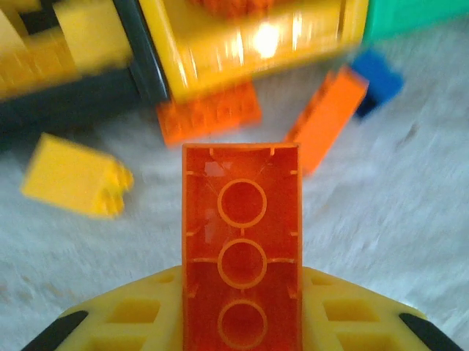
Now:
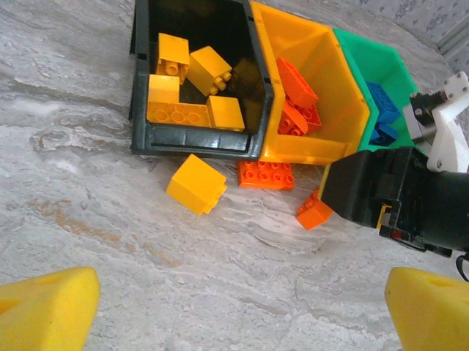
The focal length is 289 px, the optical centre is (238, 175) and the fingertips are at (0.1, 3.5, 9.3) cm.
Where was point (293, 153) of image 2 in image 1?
[230, 60]
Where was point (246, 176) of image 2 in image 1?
[170, 130]
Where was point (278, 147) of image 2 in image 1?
[193, 64]
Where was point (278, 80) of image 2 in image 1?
out of view
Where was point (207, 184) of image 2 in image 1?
[80, 183]
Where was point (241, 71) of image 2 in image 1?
out of view
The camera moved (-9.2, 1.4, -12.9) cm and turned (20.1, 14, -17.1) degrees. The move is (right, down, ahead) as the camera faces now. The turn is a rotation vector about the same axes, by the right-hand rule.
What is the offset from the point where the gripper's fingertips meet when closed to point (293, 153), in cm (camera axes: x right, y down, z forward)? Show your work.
Match in image 1: (230, 60)
Lens distortion: small
Corrected for the turn = (230, 60) rotated by (-20.1, -14, 17.1) degrees = (179, 157)
Disparity in x = 179 - 293 = -114 px
Pixels from centre = 179 - 238 = -59 px
Depth = (focal length · move right - pixels from centre · move ahead) / disparity = (289 · (-9.2) - (-59) · (-12.9)) / (-114) = (-2658.8 - 761.1) / (-114) = -3419.9 / (-114) = 30.0 cm
Right of the camera = (x - centre x) · depth / focal length = (293 - 238) · 30.0 / 289 = 5.7 cm
Down from the camera = (y - centre y) · depth / focal length = (153 - 175) · 30.0 / 289 = -2.3 cm
Offset = (right, down, depth) - fingertips = (5.7, -2.3, 30.0) - (0.1, 3.5, 9.3) = (5.6, -5.8, 20.7) cm
If I closed now, would that point be between the fingertips? no
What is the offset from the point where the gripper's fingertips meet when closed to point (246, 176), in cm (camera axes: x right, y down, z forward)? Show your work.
Match in image 1: (170, 130)
Lens distortion: small
Corrected for the turn = (170, 130) rotated by (-20.1, -14, 17.1) degrees = (93, 201)
Disparity in x = 93 - 246 = -153 px
Pixels from centre = 93 - 238 = -145 px
Depth = (focal length · move right - pixels from centre · move ahead) / disparity = (289 · (-9.2) - (-145) · (-12.9)) / (-153) = (-2658.8 - 1870.5) / (-153) = -4529.3 / (-153) = 29.6 cm
Right of the camera = (x - centre x) · depth / focal length = (246 - 238) · 29.6 / 289 = 0.8 cm
Down from the camera = (y - centre y) · depth / focal length = (176 - 175) · 29.6 / 289 = 0.1 cm
Offset = (right, down, depth) - fingertips = (0.8, 0.1, 29.6) - (0.1, 3.5, 9.3) = (0.7, -3.4, 20.3) cm
If I closed now, would that point be between the fingertips? no
